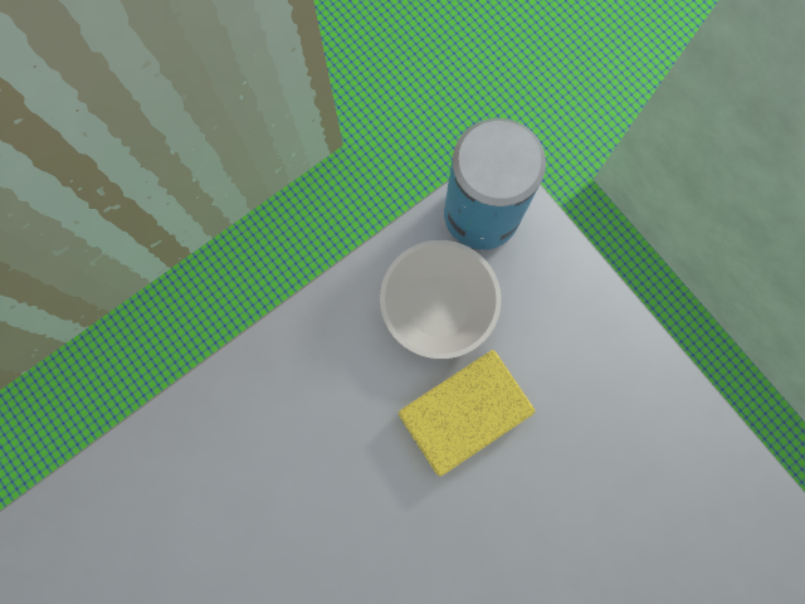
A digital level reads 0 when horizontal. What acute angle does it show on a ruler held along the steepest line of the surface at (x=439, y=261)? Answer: 58 degrees.
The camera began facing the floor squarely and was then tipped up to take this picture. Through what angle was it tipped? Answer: 12 degrees.
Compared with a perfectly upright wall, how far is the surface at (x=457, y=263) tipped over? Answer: 31 degrees.
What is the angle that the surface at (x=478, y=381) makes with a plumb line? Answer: 90 degrees.
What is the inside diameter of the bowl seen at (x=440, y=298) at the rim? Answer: 3 inches.
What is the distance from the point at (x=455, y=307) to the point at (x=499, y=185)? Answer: 5 inches.
